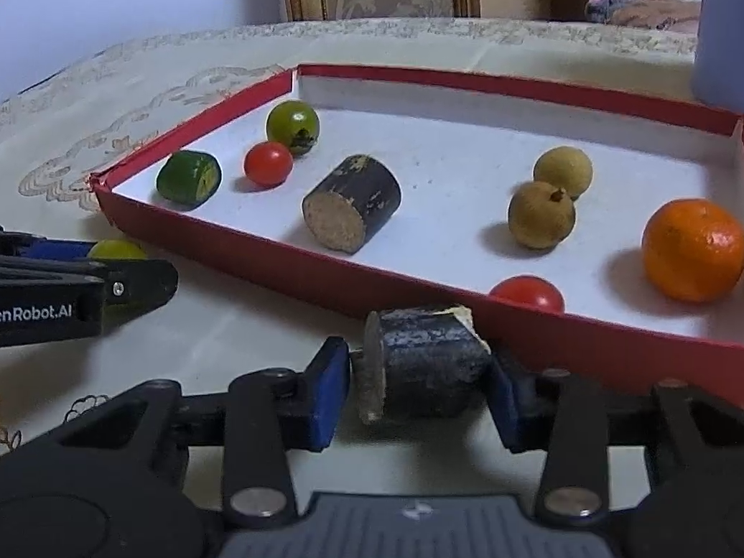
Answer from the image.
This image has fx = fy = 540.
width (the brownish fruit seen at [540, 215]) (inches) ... 1.1
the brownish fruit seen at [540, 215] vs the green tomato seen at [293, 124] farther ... green tomato
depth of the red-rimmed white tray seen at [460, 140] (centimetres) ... 33.0
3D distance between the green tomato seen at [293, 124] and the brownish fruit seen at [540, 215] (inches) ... 6.7
